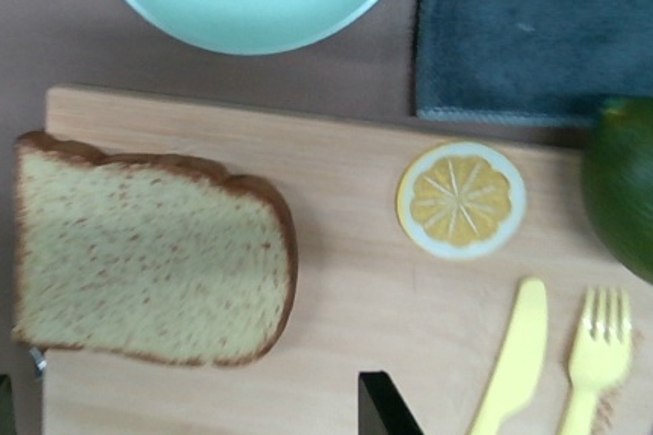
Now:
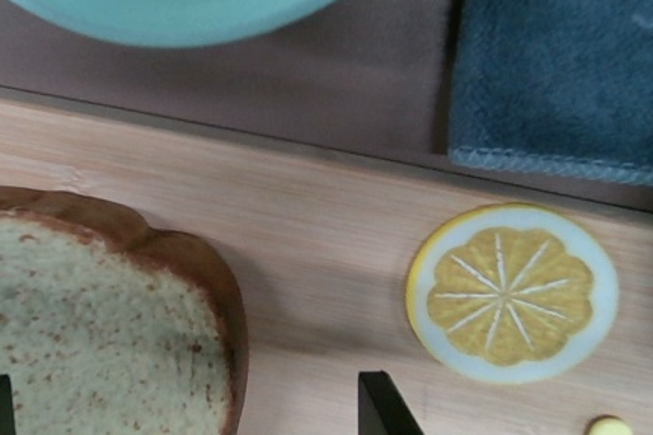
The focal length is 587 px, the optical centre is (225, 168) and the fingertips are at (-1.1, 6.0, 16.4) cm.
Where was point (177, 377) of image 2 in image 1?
[255, 267]
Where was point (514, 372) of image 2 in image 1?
[468, 251]
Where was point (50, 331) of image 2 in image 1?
[170, 244]
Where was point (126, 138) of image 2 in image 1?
[214, 115]
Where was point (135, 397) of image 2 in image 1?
[227, 285]
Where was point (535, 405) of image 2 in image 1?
[483, 273]
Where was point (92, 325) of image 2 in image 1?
[199, 236]
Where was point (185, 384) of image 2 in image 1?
[259, 271]
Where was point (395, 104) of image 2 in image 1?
[382, 86]
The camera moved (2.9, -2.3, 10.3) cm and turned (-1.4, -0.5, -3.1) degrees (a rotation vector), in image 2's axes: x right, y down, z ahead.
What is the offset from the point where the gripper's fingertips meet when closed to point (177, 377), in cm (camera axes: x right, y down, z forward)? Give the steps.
Match in image 1: (255, 267)
Lens distortion: small
Without the rotation = (255, 267) rotated by (1.4, 0.5, 3.1) degrees = (255, 254)
Disparity in y = 254 - 377 = -123 px
Pixels from centre = 254 - 168 = 86 px
Depth = (focal length * move down - pixels from centre * move ahead) / disparity = (587 * (-2.3) - 86 * 10.3) / (-123) = (-1350.1 - 885.8) / (-123) = -2235.9 / (-123) = 18.2 cm
Right of the camera = (x - centre x) * depth / focal length = (177 - 225) * 18.2 / 587 = -1.5 cm
Down from the camera = (y - centre y) * depth / focal length = (377 - 168) * 18.2 / 587 = 6.5 cm
From the fingertips = (right, down, depth) - fingertips = (-1.5, 6.5, 18.2) - (-1.1, 6.0, 16.4) = (-0.4, 0.5, 1.8) cm
Would closing now pinch that exact spot? no
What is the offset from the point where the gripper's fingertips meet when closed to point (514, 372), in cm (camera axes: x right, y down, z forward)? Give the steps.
Match in image 1: (468, 251)
Lens distortion: small
Without the rotation = (468, 251) rotated by (1.4, 0.5, 3.1) degrees = (469, 250)
Disparity in y = 250 - 372 = -122 px
Pixels from centre = 250 - 168 = 82 px
Depth = (focal length * move down - pixels from centre * move ahead) / disparity = (587 * (-2.3) - 82 * 10.3) / (-122) = (-1350.1 - 844.6) / (-122) = -2194.7 / (-122) = 18.0 cm
Right of the camera = (x - centre x) * depth / focal length = (514 - 225) * 18.0 / 587 = 8.9 cm
Down from the camera = (y - centre y) * depth / focal length = (372 - 168) * 18.0 / 587 = 6.3 cm
From the fingertips = (right, down, depth) - fingertips = (8.9, 6.3, 18.0) - (-1.1, 6.0, 16.4) = (10.0, 0.3, 1.6) cm
Would closing now pinch that exact spot? no
